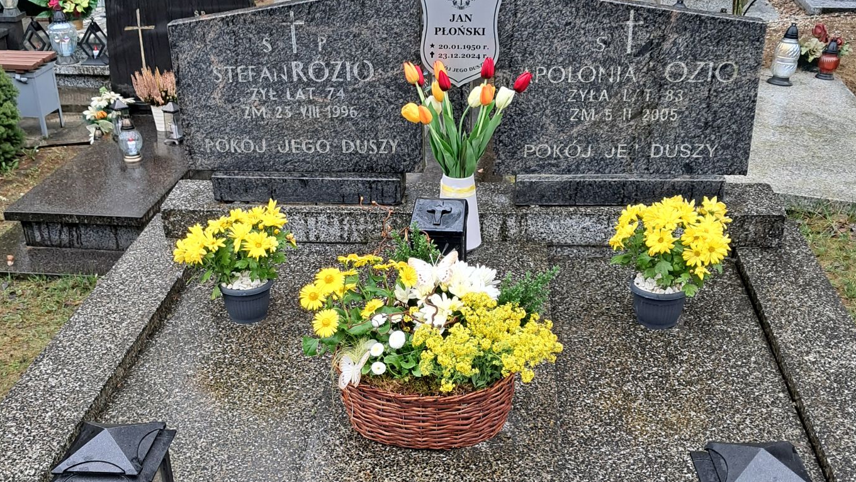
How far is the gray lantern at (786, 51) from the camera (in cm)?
463.9
